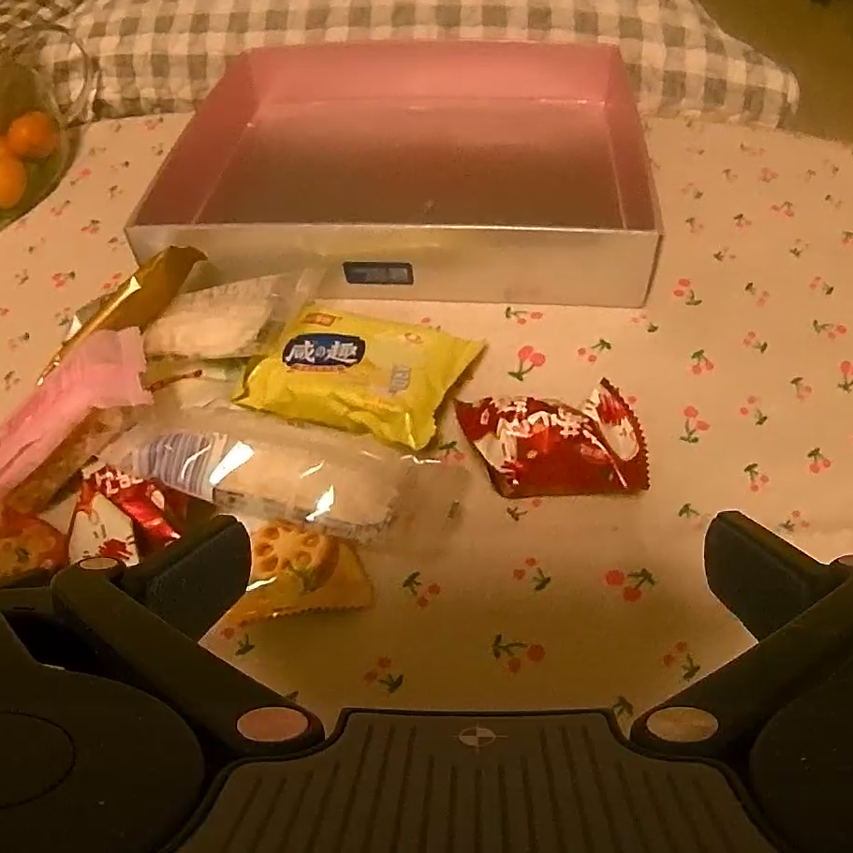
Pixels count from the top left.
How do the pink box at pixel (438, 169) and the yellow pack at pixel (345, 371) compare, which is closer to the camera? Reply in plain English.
When the pink box at pixel (438, 169) and the yellow pack at pixel (345, 371) are compared by distance to the camera, the closer is the yellow pack.
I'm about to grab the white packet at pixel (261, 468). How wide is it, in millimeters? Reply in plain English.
The real width of the white packet at pixel (261, 468) is roughly 35 millimeters.
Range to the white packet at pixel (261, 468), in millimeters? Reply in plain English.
Relative to the camera, the white packet at pixel (261, 468) sits at a depth of 228 millimeters.
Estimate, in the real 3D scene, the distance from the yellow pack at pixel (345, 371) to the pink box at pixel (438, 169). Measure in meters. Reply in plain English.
The distance separating the yellow pack at pixel (345, 371) and the pink box at pixel (438, 169) is roughly 0.172 meters.
